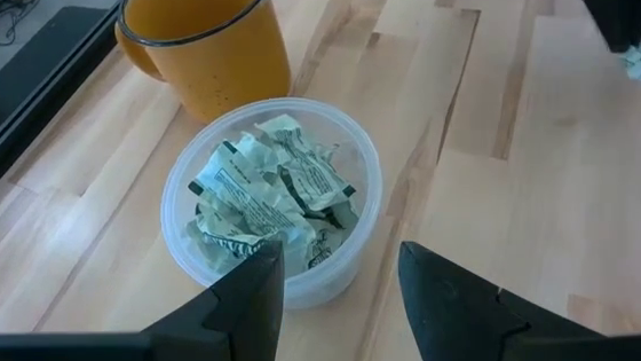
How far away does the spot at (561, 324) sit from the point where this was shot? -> 0.061 metres or so.
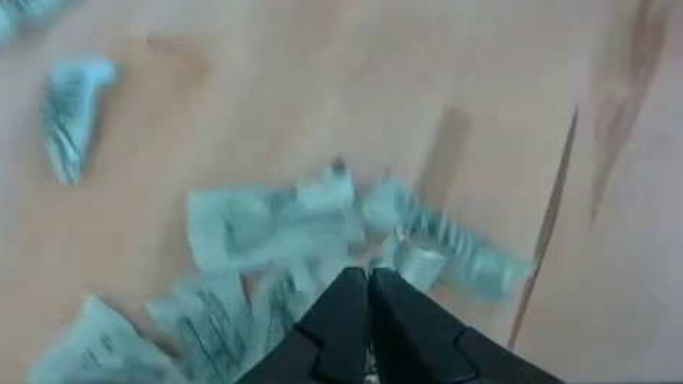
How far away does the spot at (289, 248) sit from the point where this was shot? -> 0.154 metres or so.
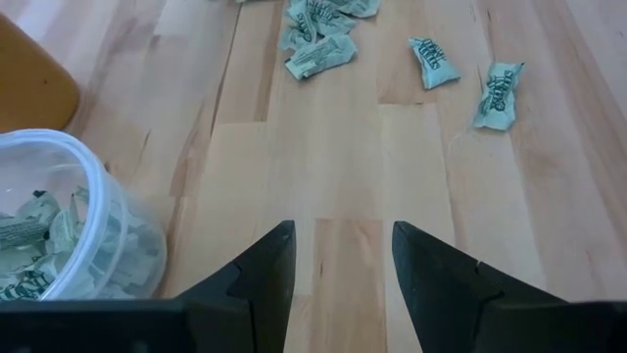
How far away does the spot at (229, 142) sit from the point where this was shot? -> 0.246 metres or so.
